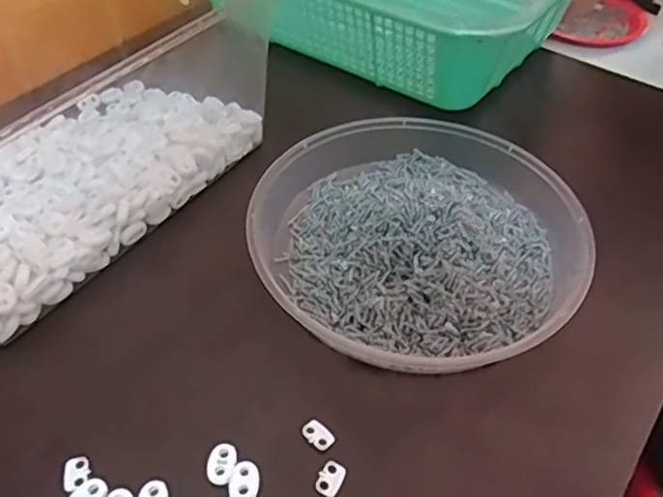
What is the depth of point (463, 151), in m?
0.43
